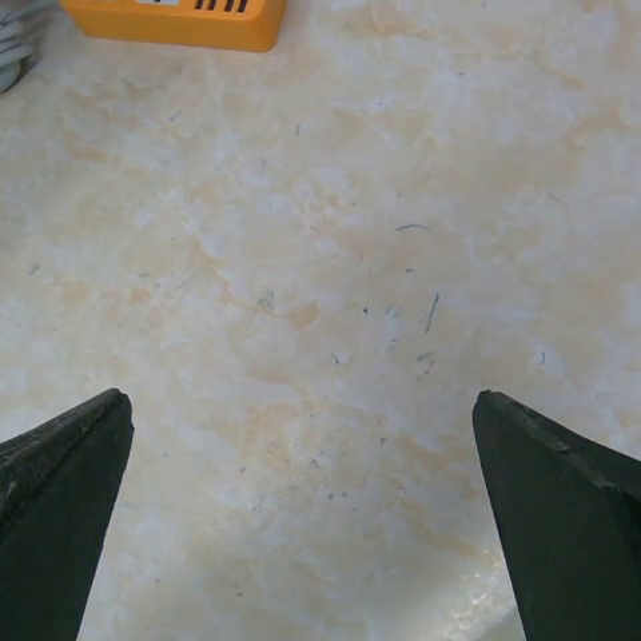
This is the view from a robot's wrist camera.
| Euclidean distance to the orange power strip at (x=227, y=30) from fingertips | 328 millimeters |
